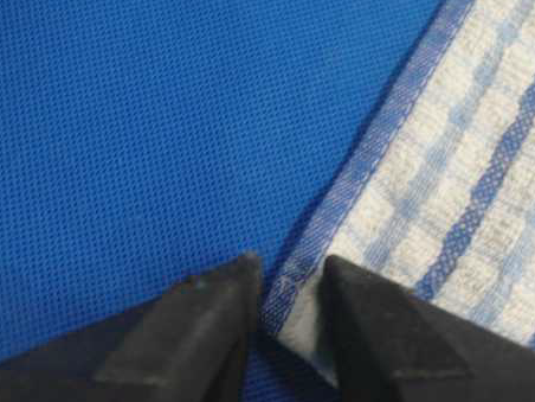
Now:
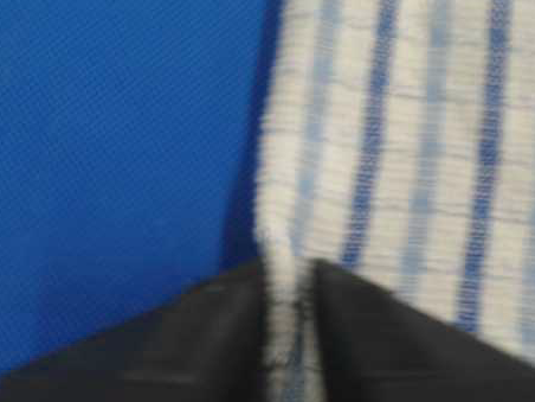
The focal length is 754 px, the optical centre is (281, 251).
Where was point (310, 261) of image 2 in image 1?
moved
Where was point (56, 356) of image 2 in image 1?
on the gripper
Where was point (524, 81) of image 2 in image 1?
out of view
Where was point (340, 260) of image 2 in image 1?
moved
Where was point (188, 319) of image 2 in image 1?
on the gripper
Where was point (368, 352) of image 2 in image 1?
on the gripper
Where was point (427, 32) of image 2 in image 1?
out of view
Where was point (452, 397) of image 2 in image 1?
on the gripper
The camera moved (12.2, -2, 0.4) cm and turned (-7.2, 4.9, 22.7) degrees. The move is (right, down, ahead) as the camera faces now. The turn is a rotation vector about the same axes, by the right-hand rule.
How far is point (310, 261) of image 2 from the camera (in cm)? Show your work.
Match in image 1: it moved, so can't triangulate
Depth by eye ≈ 15.8 cm
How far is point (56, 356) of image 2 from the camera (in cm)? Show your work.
Match in image 1: it moves with the camera, so can't triangulate
Depth by eye ≈ 9.9 cm
